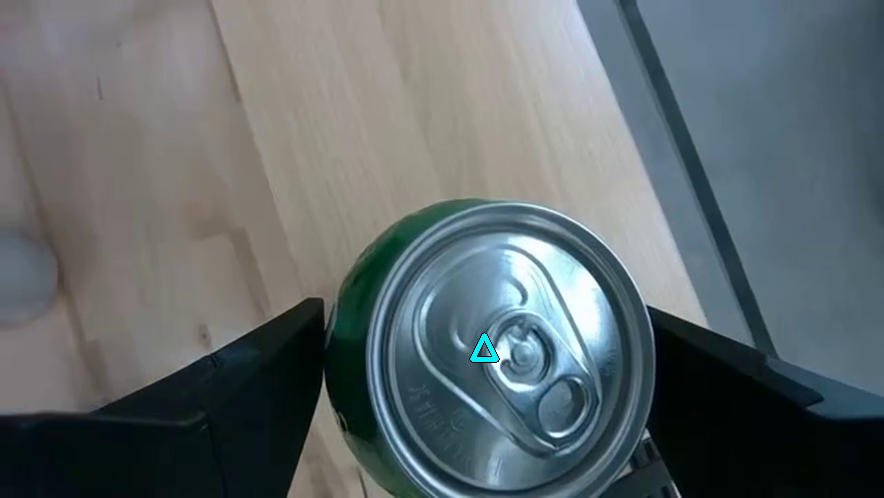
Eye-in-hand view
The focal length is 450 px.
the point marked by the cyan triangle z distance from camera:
76 millimetres
